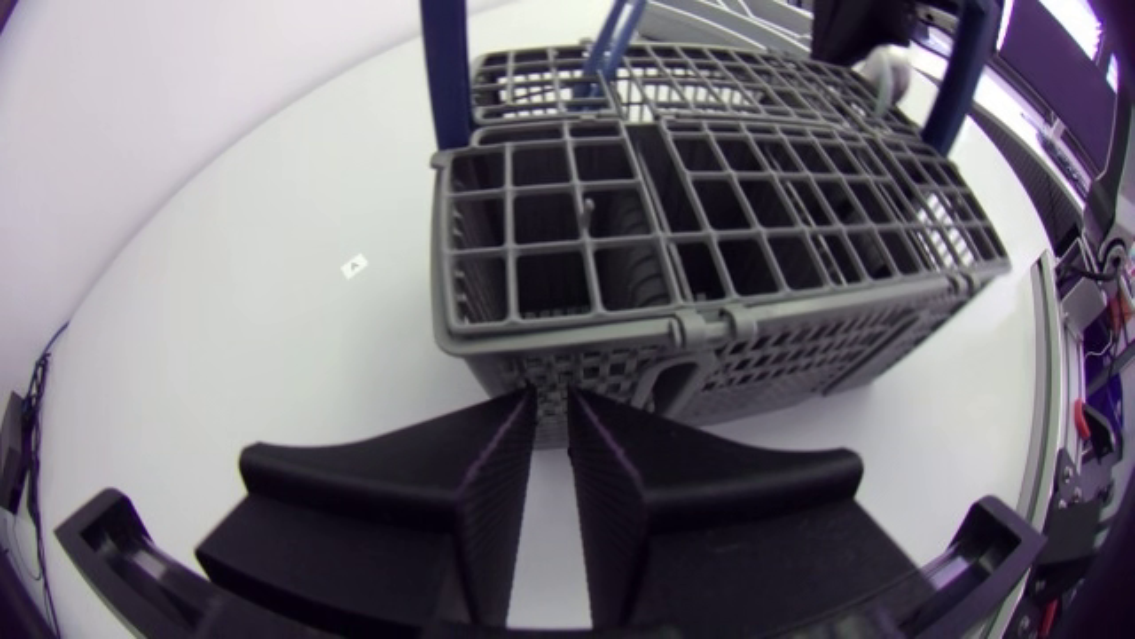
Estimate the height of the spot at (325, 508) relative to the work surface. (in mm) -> about 146 mm
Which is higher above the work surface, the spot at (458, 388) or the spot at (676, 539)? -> the spot at (676, 539)
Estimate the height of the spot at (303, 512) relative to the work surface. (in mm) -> about 146 mm
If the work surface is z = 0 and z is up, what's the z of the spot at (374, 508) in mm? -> about 147 mm
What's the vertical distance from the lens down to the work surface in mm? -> about 191 mm
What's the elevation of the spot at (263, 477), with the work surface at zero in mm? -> about 149 mm
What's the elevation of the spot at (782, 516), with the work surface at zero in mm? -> about 140 mm
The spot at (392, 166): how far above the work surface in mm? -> about 0 mm
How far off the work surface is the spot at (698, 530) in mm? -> about 141 mm
